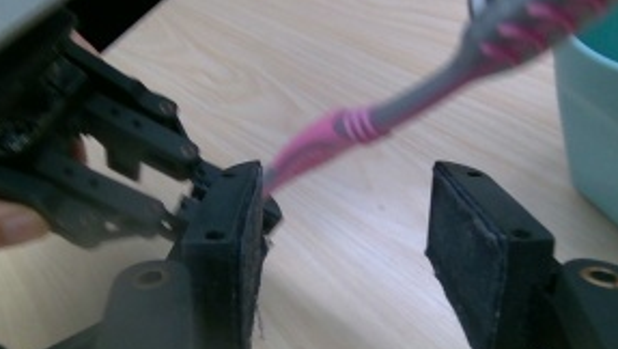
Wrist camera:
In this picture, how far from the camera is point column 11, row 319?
About 31.6 centimetres.

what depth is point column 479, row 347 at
About 8.3 centimetres.

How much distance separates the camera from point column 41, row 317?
About 30.6 centimetres.

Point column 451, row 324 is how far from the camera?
About 20.7 centimetres.

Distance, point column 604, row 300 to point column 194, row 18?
About 46.6 centimetres.

